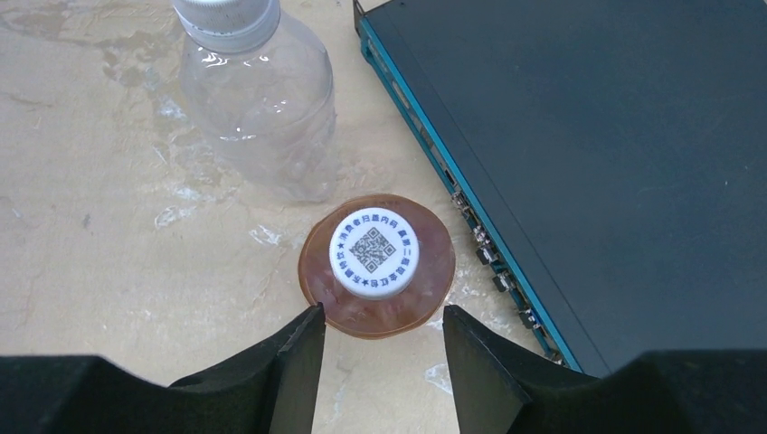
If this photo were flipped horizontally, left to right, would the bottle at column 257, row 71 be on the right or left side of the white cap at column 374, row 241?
Right

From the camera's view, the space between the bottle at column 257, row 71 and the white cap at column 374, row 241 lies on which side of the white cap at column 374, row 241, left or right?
Left

